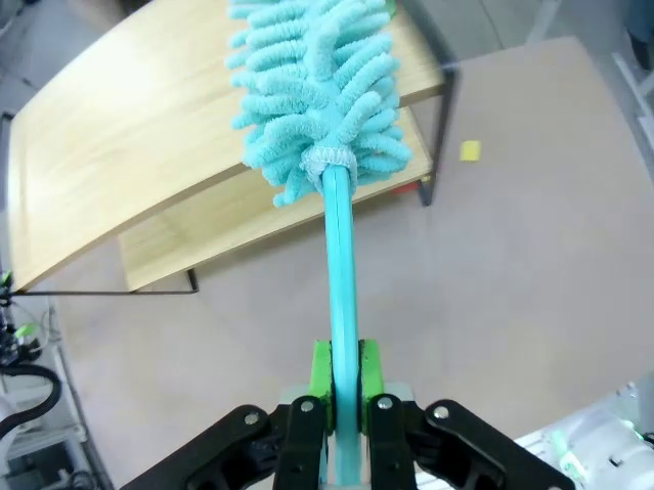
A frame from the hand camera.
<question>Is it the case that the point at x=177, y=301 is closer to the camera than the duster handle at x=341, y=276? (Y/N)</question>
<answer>N</answer>
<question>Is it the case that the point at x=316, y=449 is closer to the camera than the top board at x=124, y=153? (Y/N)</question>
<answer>Y</answer>
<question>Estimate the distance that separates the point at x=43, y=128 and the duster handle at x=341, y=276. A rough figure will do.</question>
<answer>My estimate is 37 cm.</answer>
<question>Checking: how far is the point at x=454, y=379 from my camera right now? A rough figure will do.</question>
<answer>The point at x=454, y=379 sits about 48 cm away.</answer>
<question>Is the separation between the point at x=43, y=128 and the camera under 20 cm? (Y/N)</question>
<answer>N</answer>
